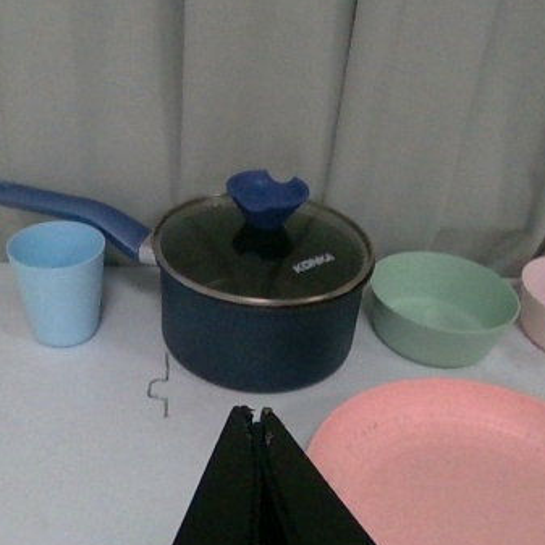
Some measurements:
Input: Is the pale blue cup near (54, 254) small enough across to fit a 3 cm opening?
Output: No.
